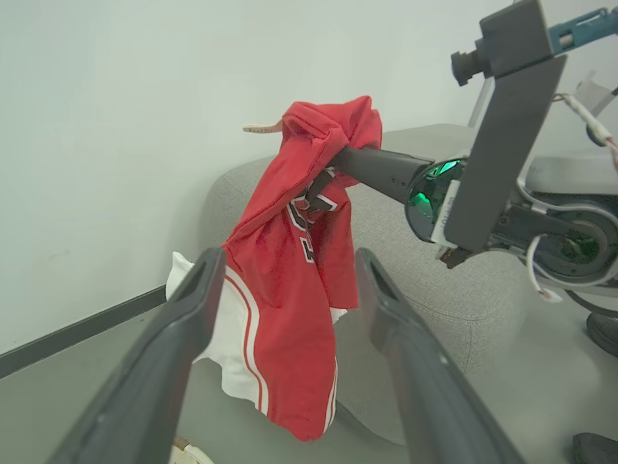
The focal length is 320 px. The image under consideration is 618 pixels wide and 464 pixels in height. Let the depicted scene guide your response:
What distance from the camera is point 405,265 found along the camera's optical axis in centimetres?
44.1

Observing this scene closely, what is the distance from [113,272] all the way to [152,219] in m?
0.129

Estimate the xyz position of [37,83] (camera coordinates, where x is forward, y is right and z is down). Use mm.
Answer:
(401, -364, -201)

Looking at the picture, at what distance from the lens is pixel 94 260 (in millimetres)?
564

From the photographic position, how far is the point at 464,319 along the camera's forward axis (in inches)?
15.50

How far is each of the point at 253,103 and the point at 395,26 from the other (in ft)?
1.688

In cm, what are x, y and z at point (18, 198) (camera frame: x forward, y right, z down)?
(43.5, -42.9, -5.1)

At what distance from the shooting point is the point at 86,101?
454 mm

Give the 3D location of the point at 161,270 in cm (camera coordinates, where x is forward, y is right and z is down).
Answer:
(68.7, -32.5, 8.6)

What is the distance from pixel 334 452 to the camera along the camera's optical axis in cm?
53.2

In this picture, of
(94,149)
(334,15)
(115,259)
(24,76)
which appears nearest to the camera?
(24,76)

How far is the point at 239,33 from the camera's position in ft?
1.933

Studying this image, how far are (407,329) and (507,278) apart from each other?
44.5cm

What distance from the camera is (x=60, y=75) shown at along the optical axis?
0.416 m

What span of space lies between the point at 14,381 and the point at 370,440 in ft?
2.127

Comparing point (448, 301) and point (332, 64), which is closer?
point (448, 301)

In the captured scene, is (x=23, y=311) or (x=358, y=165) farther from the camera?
(x=23, y=311)

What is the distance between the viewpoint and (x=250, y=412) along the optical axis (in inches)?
22.00

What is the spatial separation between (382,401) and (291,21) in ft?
2.322

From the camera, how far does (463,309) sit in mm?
400

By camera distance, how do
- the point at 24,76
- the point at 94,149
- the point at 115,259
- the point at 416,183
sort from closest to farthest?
1. the point at 416,183
2. the point at 24,76
3. the point at 94,149
4. the point at 115,259

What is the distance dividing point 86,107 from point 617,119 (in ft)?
6.051

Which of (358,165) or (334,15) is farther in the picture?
(334,15)
